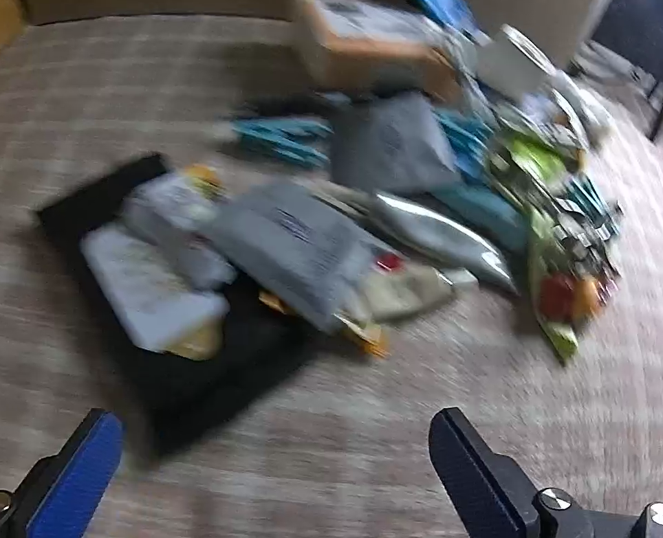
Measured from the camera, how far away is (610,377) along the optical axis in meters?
0.20

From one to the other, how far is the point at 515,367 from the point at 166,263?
0.17 metres

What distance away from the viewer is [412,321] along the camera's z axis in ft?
0.62

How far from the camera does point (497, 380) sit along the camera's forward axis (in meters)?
0.18

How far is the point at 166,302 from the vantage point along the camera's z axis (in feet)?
0.53

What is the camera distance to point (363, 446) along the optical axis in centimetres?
15.7

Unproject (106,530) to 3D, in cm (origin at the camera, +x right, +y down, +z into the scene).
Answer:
(-8.2, 9.9, 12.0)

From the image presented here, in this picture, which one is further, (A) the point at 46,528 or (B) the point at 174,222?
(B) the point at 174,222

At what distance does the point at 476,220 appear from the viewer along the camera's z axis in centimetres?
23.4

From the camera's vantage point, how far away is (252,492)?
0.14 meters

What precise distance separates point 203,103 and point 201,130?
0.089 ft

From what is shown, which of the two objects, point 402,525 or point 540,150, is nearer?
point 402,525

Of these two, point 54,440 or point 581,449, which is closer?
point 54,440

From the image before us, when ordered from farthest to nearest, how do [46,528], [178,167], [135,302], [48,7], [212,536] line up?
[48,7], [178,167], [135,302], [212,536], [46,528]

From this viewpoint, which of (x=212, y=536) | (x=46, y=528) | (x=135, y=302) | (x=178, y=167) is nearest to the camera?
(x=46, y=528)

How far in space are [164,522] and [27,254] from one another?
14.3cm

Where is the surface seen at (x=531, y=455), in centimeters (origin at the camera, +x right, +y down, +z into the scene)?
(9.6, 8.4, 16.7)

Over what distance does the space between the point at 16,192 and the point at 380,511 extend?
0.24 meters

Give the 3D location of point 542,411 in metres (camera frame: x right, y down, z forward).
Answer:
(0.104, 0.067, 0.179)

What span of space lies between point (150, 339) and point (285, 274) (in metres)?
0.06

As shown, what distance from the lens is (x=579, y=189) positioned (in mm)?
271

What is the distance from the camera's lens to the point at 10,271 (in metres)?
0.16

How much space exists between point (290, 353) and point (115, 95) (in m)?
0.21
